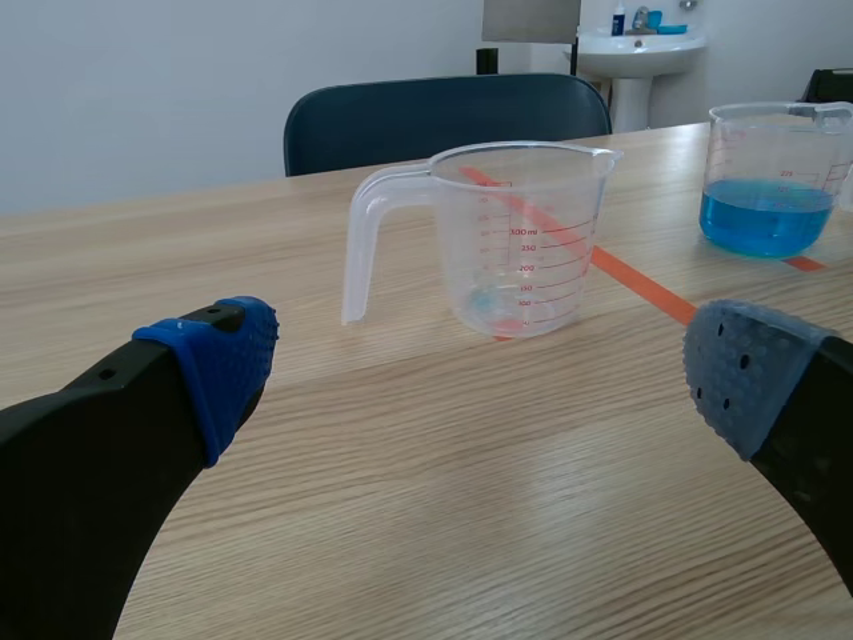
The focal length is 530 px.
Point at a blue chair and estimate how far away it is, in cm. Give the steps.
Pixel: (428, 120)
Opposite edges: (284, 135), (599, 93)
Size in the image = sqrt((599 - 284)**2 + (135 - 93)**2) = 318 px
Actual size ~ 42.5 cm
Depth = focal length * actual size / size in the image = 530 * 42.5 / 318 = 70.8 cm
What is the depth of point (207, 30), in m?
1.315
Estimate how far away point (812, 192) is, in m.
0.323
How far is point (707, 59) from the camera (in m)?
2.081
